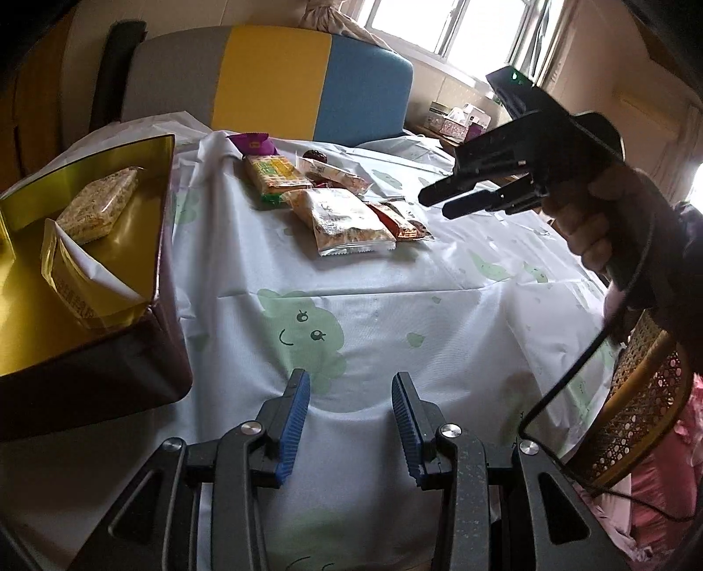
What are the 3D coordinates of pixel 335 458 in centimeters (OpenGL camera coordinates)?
(-0.6, -6.6, -10.4)

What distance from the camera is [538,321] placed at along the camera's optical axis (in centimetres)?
23.0

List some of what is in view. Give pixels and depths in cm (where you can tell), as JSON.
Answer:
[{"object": "rice-cracker packet", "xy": [99, 204]}, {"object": "dangling cable", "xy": [570, 372]}, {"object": "wicker chair", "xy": [637, 396]}, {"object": "white-and-gold packet", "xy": [83, 284]}, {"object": "gold-lined box", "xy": [162, 220], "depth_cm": 9.4}]

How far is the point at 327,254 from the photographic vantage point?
0.198m

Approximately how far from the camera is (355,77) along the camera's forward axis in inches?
28.82

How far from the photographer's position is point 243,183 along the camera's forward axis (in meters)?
0.233

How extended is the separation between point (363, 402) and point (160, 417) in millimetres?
97

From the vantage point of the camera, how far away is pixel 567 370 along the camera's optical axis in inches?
7.52

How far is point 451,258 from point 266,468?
24.9 centimetres

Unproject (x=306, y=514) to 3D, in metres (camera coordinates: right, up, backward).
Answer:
(-0.017, -0.083, -0.084)

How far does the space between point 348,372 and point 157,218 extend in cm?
19.9

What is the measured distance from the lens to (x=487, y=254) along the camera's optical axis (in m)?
0.298

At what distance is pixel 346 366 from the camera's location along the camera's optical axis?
0.450 ft

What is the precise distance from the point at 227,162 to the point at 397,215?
19.6 centimetres

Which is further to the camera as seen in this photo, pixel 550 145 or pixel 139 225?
pixel 139 225

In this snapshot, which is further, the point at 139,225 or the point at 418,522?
the point at 139,225

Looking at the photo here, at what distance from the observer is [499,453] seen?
0.066 meters

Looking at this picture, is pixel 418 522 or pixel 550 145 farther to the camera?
pixel 550 145
